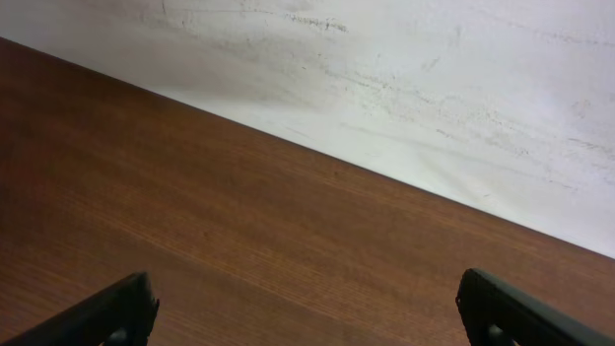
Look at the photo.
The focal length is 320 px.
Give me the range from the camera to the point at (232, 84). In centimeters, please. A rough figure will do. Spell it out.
Twenty-nine centimetres.
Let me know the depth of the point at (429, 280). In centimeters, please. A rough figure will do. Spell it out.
Thirty-one centimetres.
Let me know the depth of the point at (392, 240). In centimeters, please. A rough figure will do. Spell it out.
Thirty-two centimetres.
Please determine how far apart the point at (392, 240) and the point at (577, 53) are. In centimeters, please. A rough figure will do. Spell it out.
Twenty-one centimetres.
